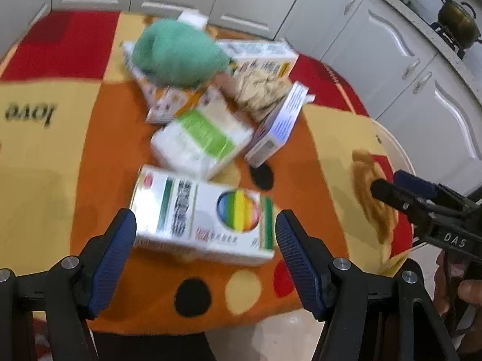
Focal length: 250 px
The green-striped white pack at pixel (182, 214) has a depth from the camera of 0.16 m.
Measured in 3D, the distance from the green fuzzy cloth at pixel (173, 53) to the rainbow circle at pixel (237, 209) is 0.13 m.
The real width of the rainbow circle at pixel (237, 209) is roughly 0.03 m.
